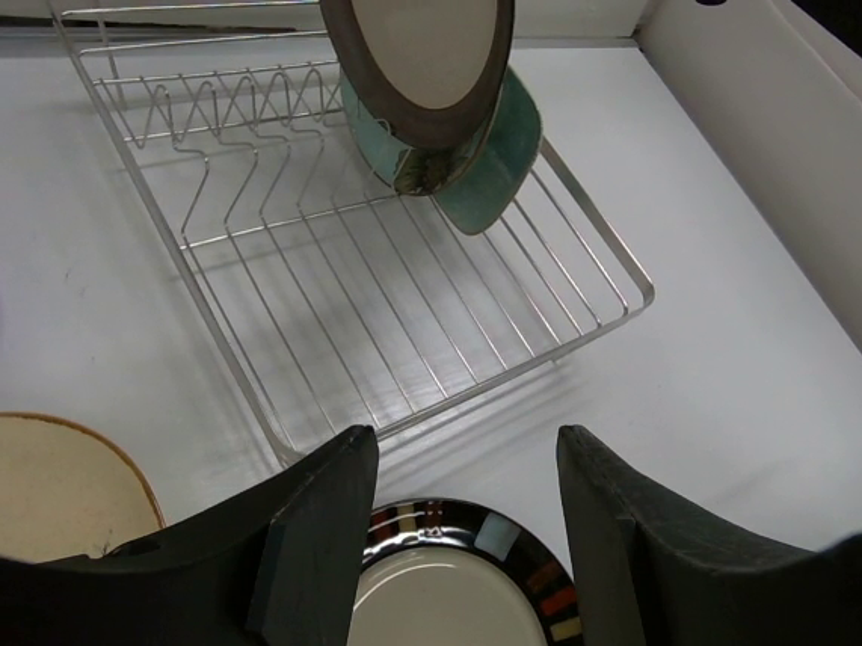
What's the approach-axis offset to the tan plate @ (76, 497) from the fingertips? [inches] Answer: 3.1 inches or so.
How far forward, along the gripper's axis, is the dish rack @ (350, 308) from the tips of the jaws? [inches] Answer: Something like 10.3 inches.
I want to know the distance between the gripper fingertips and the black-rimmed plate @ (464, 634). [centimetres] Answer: Close to 29.0 centimetres.
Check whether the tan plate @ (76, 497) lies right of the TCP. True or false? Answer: false
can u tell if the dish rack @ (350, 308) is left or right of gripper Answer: For the dish rack @ (350, 308), it's left.
